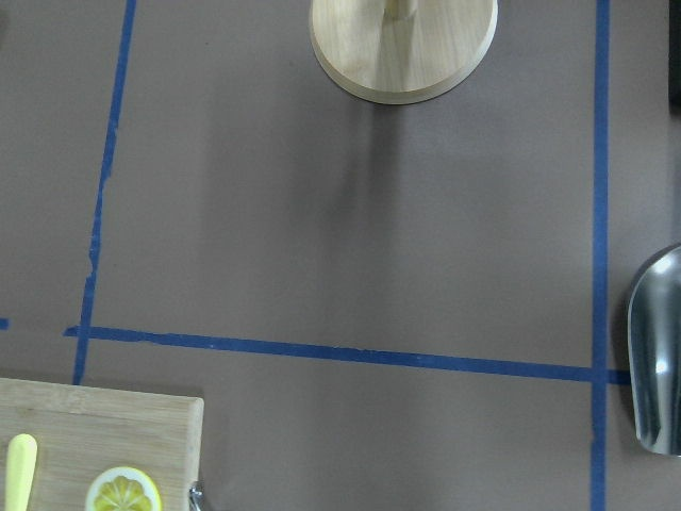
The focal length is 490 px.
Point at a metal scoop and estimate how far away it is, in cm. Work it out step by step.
Location: (654, 362)
Opposite edges: (653, 256), (653, 452)
Size in pixels = 452 - 256 = 196 px
True size ~ 13.2 cm
Distance from the camera = focal length * true size / size in pixels = 490 * 13.2 / 196 = 33.0 cm
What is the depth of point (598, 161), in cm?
36.9
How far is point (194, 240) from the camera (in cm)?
40.7
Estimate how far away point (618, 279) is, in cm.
35.6
